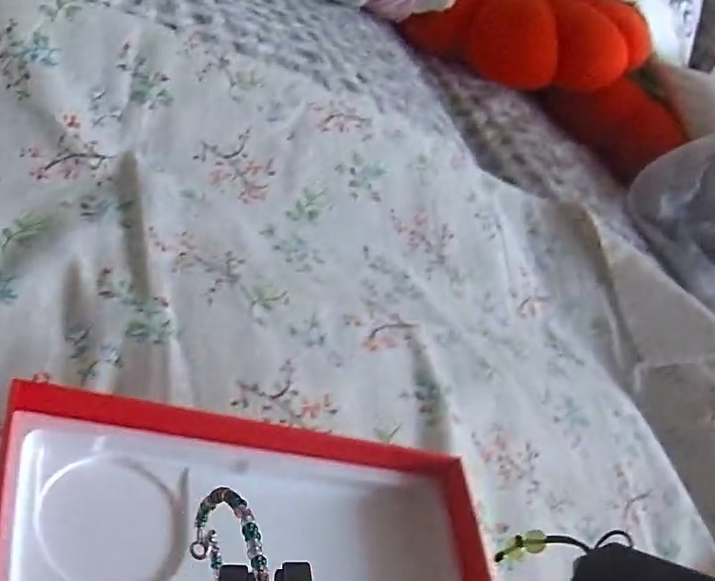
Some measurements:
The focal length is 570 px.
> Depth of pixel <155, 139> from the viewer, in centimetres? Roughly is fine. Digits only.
42
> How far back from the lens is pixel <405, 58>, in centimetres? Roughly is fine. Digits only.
76
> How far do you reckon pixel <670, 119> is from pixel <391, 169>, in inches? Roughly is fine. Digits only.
21
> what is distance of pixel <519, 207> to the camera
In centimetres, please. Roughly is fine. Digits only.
62
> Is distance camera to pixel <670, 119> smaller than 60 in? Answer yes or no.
yes
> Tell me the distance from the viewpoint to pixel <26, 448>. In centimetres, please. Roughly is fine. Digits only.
19
